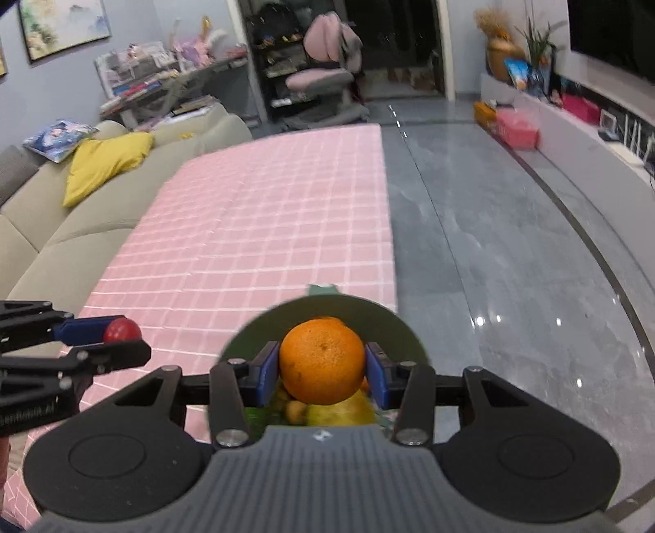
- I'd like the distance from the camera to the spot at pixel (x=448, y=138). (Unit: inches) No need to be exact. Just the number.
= 66
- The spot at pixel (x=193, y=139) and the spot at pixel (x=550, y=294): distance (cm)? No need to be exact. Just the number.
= 153
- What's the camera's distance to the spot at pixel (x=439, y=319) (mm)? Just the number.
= 824
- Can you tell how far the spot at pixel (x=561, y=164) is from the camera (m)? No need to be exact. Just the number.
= 1.23
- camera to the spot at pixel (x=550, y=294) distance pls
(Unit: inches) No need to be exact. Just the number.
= 31
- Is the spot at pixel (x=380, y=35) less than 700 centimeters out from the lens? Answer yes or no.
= yes
